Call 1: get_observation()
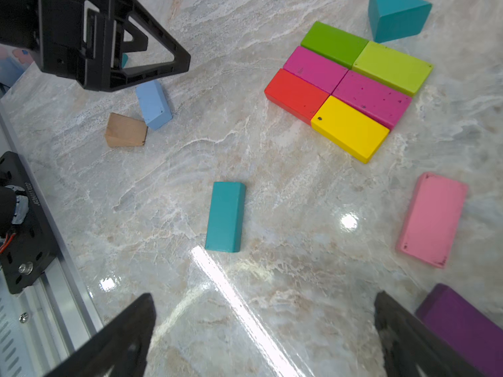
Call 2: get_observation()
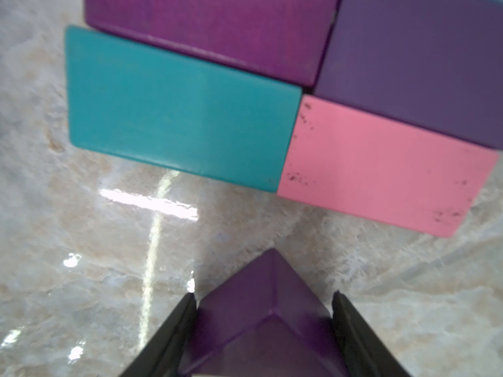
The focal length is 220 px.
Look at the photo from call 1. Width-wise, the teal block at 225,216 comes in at 0.033 m.
